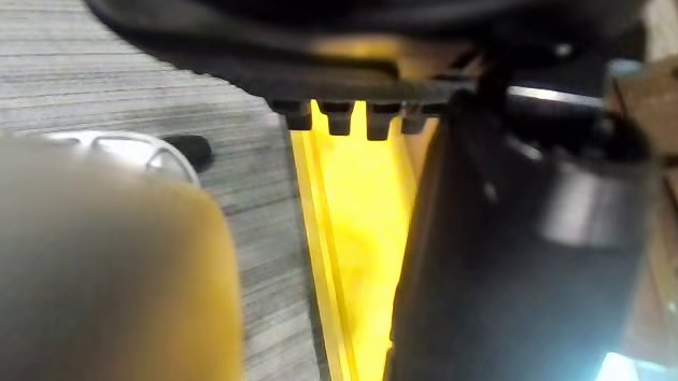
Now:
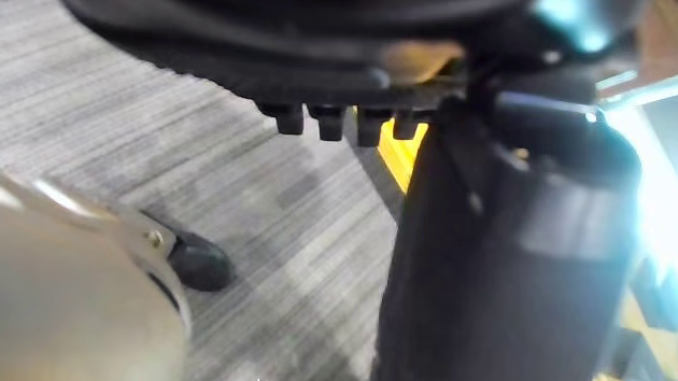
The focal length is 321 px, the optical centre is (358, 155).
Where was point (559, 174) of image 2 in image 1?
moved
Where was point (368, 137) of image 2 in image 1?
moved
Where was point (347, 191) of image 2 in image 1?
[239, 288]
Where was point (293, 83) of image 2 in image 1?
on the gripper
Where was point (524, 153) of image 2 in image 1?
moved
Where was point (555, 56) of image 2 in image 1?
moved
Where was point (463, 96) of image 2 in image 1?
on the gripper
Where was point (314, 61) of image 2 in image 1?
on the gripper
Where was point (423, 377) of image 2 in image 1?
on the gripper
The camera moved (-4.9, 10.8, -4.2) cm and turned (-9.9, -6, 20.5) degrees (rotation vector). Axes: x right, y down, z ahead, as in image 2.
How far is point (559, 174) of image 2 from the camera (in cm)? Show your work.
In image 1: it moved, so can't triangulate
Depth: about 3.8 cm
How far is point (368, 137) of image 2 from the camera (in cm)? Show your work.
In image 1: it moved, so can't triangulate
Depth: about 13.9 cm
